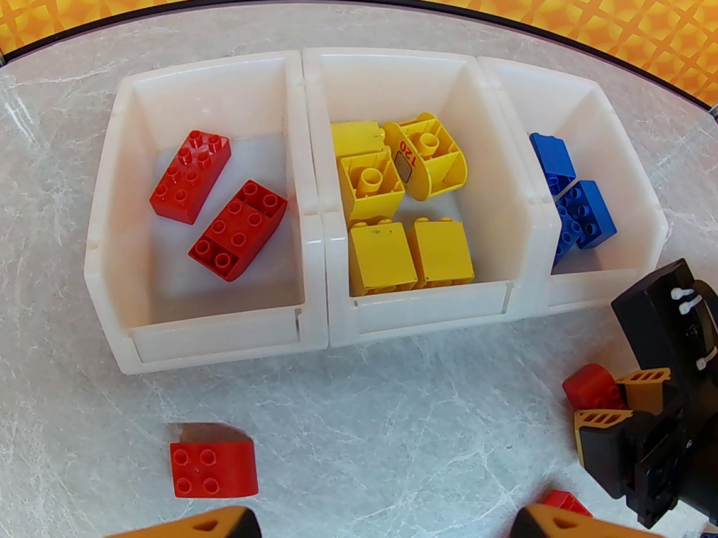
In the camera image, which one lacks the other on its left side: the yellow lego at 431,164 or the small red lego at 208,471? the small red lego
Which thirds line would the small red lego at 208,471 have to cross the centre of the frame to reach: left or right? right
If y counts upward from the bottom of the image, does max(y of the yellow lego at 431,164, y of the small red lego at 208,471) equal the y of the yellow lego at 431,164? yes
